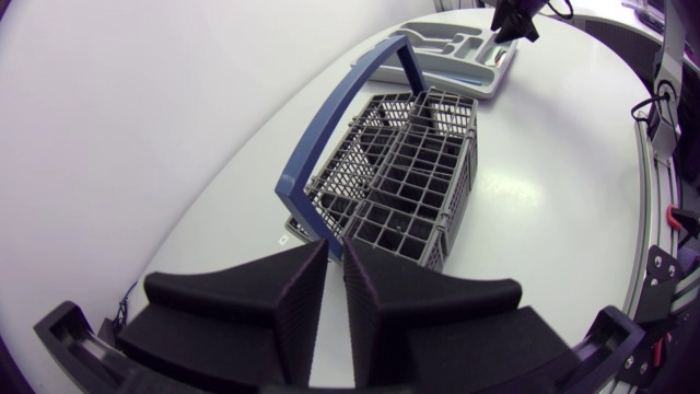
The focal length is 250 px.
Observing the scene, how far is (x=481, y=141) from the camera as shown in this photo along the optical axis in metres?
0.349

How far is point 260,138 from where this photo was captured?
65.5 centimetres

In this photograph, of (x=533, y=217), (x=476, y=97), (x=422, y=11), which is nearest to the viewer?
(x=533, y=217)

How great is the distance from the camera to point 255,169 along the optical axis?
0.575m

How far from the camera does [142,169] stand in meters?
0.503

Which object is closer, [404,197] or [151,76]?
[404,197]

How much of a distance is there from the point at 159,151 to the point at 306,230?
0.577 metres

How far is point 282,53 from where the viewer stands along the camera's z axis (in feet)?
2.213

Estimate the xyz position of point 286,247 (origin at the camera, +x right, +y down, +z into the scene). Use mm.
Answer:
(-88, 114, 390)

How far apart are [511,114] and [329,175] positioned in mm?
341

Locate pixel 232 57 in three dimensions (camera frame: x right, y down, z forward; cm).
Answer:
(-29.6, -33.3, 58.0)

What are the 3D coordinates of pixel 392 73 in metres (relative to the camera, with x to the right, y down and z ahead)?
(0.116, -0.233, 0.509)

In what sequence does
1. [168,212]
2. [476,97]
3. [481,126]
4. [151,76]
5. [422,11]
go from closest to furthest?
[481,126]
[476,97]
[151,76]
[168,212]
[422,11]

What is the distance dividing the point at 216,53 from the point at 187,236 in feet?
1.605

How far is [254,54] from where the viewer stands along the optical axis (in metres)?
0.618

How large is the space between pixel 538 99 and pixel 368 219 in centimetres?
41.8

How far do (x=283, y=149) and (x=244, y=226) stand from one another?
8.03 inches

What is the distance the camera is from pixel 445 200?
0.191 metres

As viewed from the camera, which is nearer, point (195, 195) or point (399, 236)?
point (399, 236)

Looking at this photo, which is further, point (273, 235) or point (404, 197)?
point (273, 235)

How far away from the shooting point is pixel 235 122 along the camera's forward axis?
0.654 metres

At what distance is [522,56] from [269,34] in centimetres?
69.0

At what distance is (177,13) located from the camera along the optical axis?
42.1 centimetres
